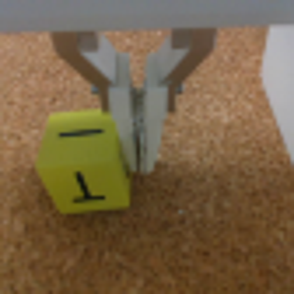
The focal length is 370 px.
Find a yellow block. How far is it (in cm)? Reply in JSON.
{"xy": [78, 162], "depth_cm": 14.4}
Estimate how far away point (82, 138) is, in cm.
15.5
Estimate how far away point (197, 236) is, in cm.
16.9
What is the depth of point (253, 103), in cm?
23.4
